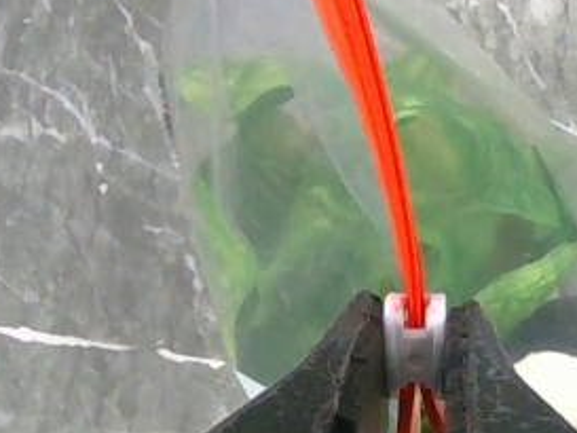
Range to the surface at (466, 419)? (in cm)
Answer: It's about 9 cm away.
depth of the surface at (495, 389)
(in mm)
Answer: Roughly 100 mm.
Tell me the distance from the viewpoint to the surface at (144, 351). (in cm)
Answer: Estimated at 41 cm.
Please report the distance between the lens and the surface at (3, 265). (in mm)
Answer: The depth is 442 mm.
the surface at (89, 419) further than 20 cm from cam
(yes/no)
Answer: Yes.
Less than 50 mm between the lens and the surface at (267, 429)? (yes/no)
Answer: No.
